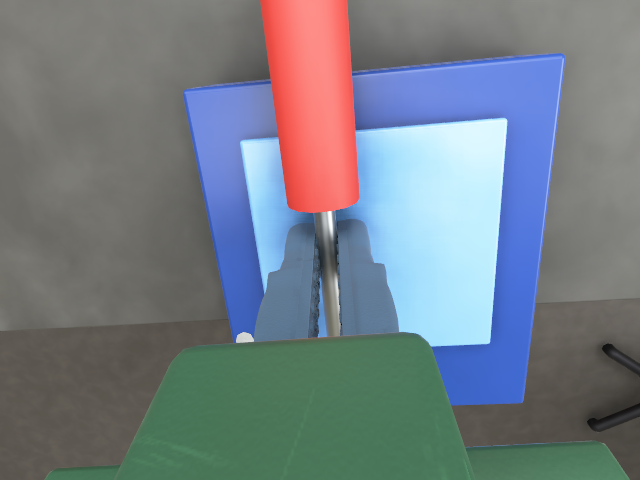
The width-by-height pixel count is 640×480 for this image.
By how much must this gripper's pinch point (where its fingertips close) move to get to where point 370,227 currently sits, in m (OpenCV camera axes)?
(0.017, -0.005, 0.002)

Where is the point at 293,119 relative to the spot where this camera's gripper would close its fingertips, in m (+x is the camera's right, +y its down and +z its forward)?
(-0.012, -0.037, -0.040)

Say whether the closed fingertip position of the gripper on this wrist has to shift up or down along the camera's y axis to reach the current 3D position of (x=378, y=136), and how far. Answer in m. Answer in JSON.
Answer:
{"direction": "up", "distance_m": 0.039}

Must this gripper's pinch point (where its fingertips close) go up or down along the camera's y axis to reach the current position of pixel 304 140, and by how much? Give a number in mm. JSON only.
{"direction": "up", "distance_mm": 31}

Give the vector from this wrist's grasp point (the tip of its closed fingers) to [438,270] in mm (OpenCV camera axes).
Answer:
(47, 13, 8)

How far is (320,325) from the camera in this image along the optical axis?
7.49 inches

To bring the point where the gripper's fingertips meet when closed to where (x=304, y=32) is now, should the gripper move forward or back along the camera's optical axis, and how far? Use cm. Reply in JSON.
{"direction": "back", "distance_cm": 5.1}

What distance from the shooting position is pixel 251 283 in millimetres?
188

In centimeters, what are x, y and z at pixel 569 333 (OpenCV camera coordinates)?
(66.0, 24.7, 110.8)

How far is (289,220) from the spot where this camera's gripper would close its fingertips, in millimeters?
18

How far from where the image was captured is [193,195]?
218mm

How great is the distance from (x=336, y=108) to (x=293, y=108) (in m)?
0.013

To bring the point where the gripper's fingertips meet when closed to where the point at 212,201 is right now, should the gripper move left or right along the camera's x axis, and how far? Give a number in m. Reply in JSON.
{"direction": "left", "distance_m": 0.048}

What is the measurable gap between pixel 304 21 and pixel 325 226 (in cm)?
6.5

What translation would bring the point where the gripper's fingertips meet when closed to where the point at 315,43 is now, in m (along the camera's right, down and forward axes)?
(-0.005, -0.056, -0.050)

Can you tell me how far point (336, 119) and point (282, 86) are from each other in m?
0.019

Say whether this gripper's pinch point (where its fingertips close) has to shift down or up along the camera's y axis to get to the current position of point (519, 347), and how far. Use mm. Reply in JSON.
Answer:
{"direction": "down", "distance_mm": 50}

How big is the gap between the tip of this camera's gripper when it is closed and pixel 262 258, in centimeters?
3.1

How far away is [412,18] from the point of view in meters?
0.182

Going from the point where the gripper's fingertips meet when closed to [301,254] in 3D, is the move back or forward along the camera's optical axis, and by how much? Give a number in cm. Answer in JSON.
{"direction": "back", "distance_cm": 2.9}
